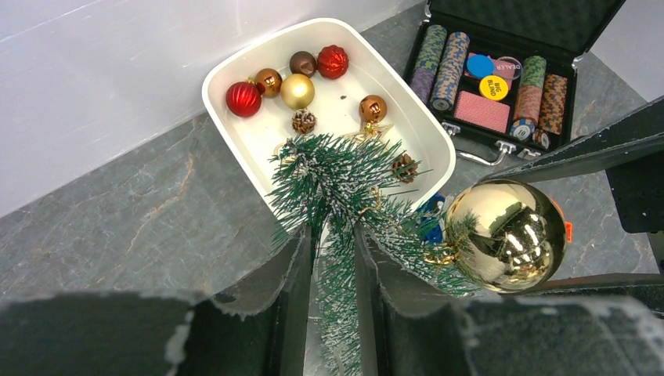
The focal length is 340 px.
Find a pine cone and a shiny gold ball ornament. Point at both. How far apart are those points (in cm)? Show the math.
Pine cone: at (404, 164), depth ≈ 53.2 cm
Shiny gold ball ornament: at (372, 105), depth ≈ 55.8 cm
Offset in the image plane ≈ 11.1 cm
Depth offset = 55.8 - 53.2 = 2.6 cm
Total distance = sqrt(offset in the image plane^2 + depth offset^2) = sqrt(11.1^2 + 2.6^2) = 11.4 cm
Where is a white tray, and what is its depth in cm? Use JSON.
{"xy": [254, 133], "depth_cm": 57.2}
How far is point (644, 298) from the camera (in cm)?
13.9
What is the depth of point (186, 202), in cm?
53.0
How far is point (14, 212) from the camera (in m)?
0.512
